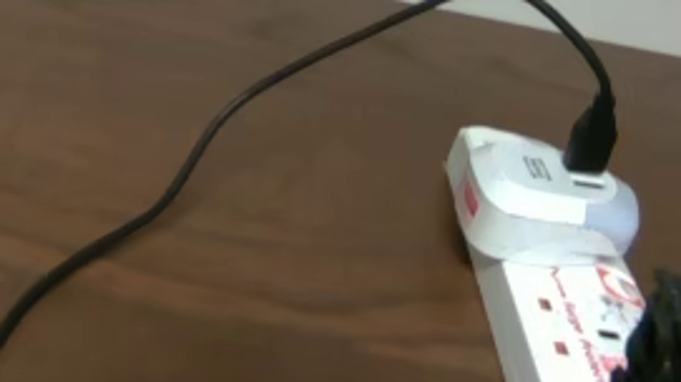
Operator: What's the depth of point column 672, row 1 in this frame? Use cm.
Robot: 63.6 centimeters
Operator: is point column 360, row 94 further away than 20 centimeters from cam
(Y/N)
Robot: Y
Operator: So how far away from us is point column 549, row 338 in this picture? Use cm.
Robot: 32.9 centimeters
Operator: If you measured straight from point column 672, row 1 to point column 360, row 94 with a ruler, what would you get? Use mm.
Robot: 293 millimeters
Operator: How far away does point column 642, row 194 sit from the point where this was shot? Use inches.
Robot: 18.0 inches
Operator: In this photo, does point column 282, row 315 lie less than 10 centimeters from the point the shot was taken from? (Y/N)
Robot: N
